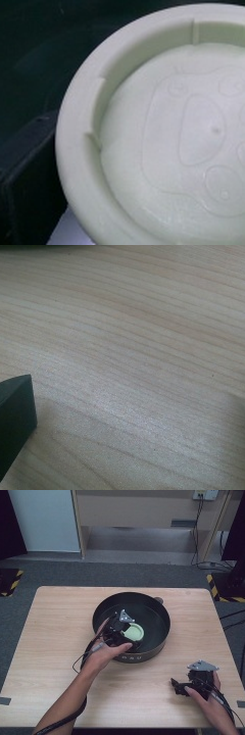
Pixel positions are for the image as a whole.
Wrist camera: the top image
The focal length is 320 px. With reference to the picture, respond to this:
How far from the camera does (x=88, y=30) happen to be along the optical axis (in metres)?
0.211

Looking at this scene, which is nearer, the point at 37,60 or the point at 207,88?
the point at 207,88

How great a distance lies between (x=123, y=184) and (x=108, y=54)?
3.5cm

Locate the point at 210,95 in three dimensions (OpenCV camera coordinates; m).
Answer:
(0.024, -0.007, 0.085)

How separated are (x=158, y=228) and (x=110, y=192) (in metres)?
0.013

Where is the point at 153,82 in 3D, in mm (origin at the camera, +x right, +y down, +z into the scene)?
(9, -11, 90)

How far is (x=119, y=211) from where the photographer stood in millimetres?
69

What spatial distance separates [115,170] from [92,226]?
1.6 centimetres

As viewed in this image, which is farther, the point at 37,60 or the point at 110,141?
the point at 37,60

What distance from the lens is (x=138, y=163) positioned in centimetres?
8.1

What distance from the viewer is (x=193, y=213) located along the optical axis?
0.074 m

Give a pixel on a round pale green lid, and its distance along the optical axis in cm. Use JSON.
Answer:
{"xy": [221, 141], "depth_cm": 7.9}

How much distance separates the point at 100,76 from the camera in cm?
8.5

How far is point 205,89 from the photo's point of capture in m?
0.086

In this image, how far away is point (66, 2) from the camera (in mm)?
224

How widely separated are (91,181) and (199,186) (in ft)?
0.083

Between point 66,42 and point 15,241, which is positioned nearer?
point 15,241

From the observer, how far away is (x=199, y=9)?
0.295 feet
